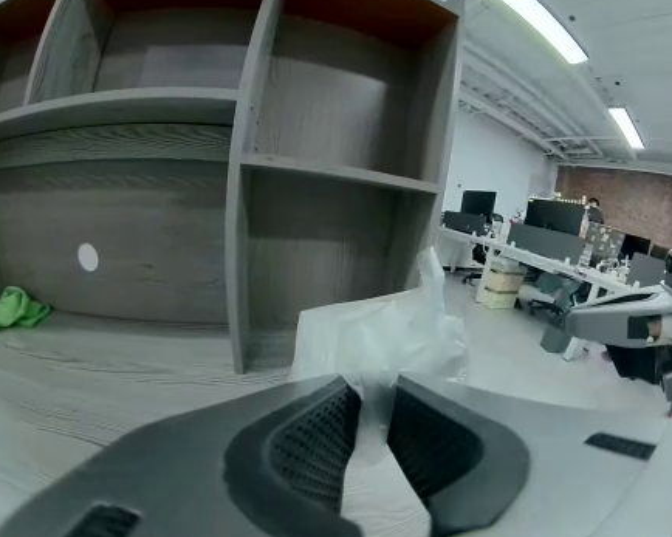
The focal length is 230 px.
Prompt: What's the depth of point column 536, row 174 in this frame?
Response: 3.156 m

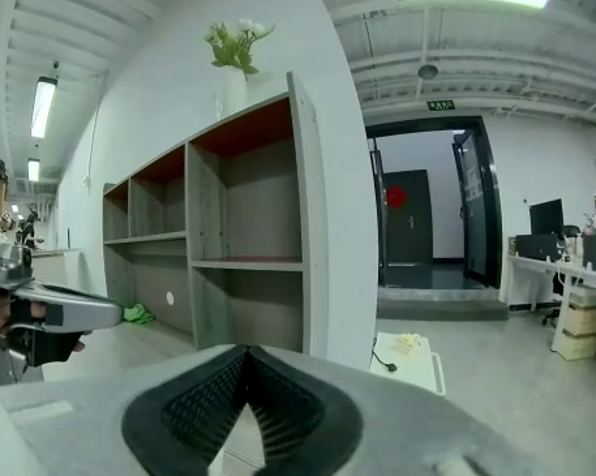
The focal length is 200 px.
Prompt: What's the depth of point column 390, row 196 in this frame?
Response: 4.273 m

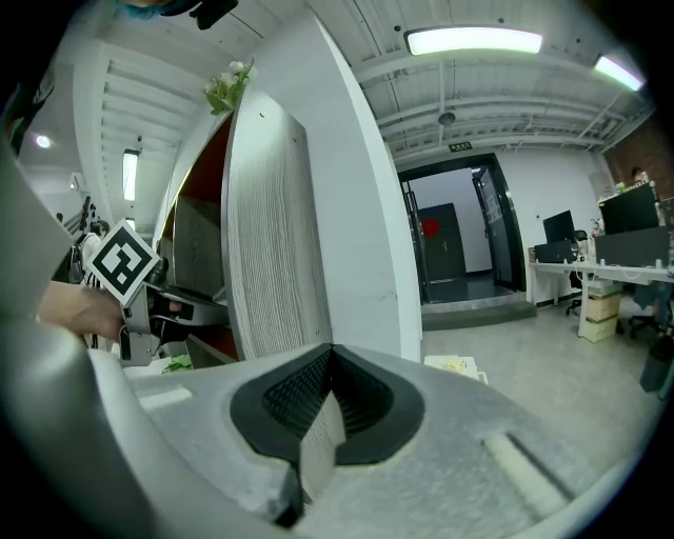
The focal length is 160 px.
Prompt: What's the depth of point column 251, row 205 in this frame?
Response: 0.127 m

